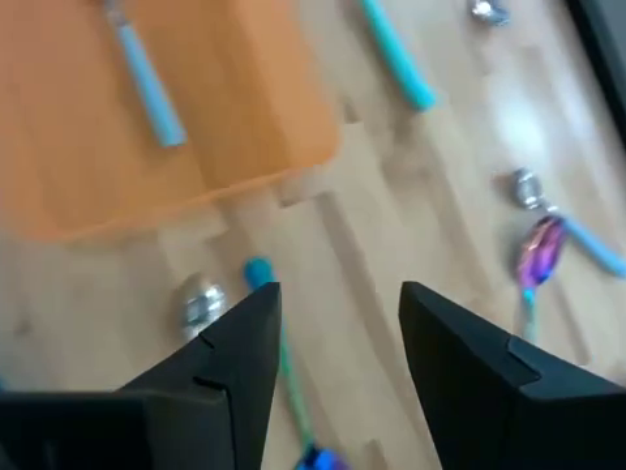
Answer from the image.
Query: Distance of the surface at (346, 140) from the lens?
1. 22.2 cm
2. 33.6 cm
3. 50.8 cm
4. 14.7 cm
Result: 2. 33.6 cm
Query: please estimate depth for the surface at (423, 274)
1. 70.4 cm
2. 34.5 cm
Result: 2. 34.5 cm
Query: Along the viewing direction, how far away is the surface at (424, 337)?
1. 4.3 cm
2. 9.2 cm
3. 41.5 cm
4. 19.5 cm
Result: 2. 9.2 cm
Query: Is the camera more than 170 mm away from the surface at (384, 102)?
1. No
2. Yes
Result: 2. Yes
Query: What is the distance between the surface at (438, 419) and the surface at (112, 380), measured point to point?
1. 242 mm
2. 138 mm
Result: 1. 242 mm
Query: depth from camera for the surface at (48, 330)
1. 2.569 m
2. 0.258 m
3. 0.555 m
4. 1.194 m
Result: 2. 0.258 m
